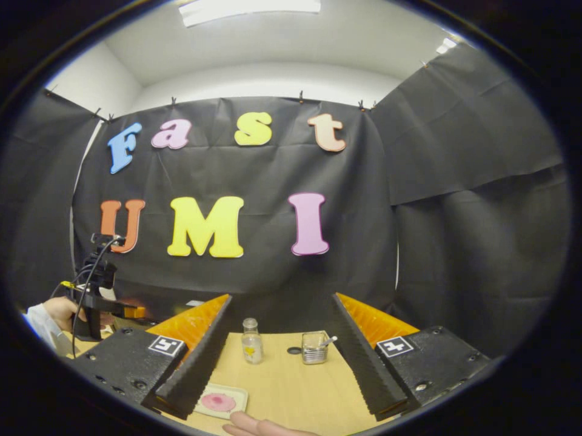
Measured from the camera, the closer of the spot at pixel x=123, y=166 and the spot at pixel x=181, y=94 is the spot at pixel x=123, y=166.
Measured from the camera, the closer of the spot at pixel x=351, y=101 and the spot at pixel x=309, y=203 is the spot at pixel x=309, y=203.
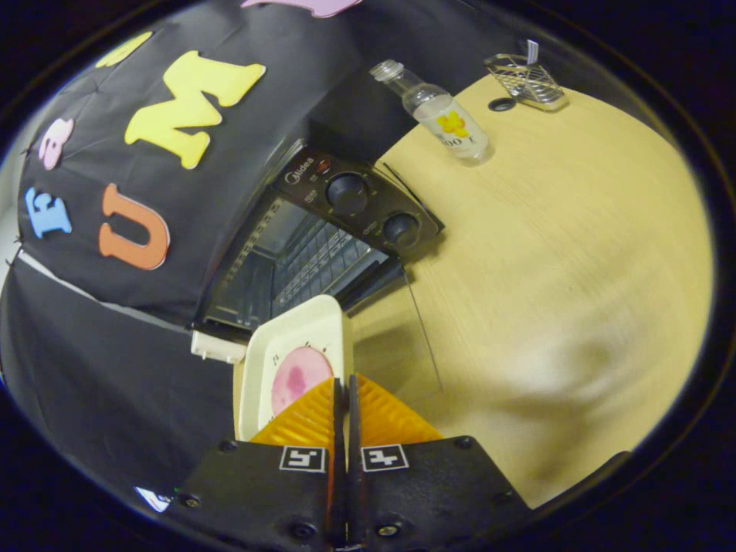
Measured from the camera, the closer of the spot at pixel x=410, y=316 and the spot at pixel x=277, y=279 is the spot at pixel x=410, y=316.
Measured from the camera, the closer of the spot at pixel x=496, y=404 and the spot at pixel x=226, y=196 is the spot at pixel x=496, y=404.
